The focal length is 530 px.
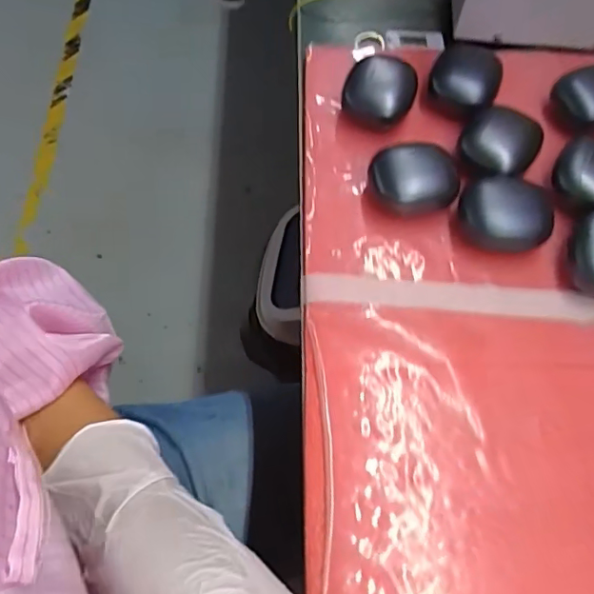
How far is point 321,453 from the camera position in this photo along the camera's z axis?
0.295 metres

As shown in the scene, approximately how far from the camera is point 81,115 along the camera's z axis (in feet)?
6.740

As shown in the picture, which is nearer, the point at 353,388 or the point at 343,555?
the point at 343,555

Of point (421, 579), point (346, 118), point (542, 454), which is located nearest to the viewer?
point (421, 579)

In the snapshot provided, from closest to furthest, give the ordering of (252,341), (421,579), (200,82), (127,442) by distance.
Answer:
(127,442)
(421,579)
(252,341)
(200,82)

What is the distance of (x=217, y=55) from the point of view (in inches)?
65.76

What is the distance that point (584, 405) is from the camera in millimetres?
308

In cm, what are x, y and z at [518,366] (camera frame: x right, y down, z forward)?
(13.1, 4.1, 31.5)

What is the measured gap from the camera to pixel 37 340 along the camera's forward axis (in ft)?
0.807

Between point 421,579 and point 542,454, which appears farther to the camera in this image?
point 542,454

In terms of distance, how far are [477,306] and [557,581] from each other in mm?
151

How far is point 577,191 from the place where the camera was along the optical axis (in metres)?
0.343

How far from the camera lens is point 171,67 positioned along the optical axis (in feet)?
6.012

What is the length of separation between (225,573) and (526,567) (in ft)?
0.570

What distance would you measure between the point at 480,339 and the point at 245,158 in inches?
64.15

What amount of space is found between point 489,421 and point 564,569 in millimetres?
80

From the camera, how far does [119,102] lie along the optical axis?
198.4cm

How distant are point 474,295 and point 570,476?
0.373 ft

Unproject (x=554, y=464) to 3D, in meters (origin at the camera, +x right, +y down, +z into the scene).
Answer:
(0.142, 0.092, 0.294)

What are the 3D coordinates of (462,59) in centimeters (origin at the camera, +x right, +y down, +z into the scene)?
(12.0, -17.2, 38.7)

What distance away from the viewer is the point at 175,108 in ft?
6.273

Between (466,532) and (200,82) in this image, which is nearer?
(466,532)

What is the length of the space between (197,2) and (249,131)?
39.8cm
